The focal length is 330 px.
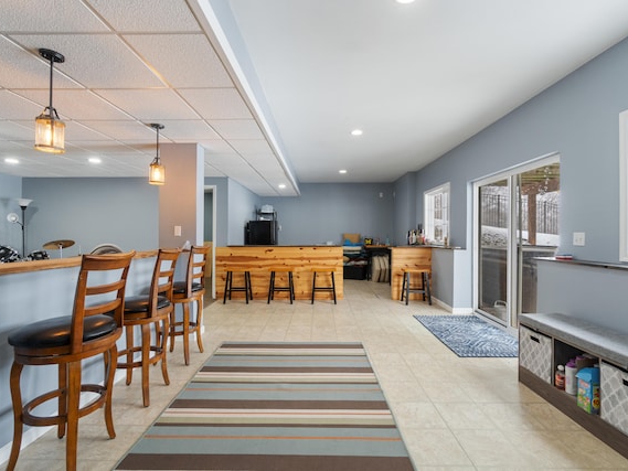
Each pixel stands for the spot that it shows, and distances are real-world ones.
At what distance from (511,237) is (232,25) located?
374 centimetres

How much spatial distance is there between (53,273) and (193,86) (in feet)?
5.32

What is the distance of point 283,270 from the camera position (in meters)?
5.95

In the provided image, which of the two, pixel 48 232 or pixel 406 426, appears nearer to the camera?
pixel 406 426

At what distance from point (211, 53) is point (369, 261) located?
24.2 ft

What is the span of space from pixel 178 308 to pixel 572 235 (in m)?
4.05

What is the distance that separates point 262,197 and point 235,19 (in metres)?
7.47

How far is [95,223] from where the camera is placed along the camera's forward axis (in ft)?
22.5

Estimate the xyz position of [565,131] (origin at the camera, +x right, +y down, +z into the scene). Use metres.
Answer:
(2.30, -0.95, 2.96)

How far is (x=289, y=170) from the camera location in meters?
6.29

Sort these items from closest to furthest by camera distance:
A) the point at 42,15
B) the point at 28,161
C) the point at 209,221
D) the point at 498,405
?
the point at 42,15 < the point at 498,405 < the point at 28,161 < the point at 209,221

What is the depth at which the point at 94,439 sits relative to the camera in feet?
6.40

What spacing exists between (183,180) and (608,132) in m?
4.19

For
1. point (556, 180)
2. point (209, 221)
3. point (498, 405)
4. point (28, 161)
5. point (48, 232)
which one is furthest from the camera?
point (209, 221)

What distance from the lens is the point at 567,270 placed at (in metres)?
2.72

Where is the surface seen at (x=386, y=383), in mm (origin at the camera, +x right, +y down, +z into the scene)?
(587, 1189, 2626)

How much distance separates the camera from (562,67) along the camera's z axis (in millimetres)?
2808

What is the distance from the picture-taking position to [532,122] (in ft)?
11.2

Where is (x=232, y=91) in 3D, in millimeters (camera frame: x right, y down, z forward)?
(-637, -1131, 2573)

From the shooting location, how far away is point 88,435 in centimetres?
200

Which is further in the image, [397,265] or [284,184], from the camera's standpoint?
[284,184]

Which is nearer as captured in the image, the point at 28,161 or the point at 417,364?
the point at 417,364

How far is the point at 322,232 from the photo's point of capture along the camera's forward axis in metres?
9.40
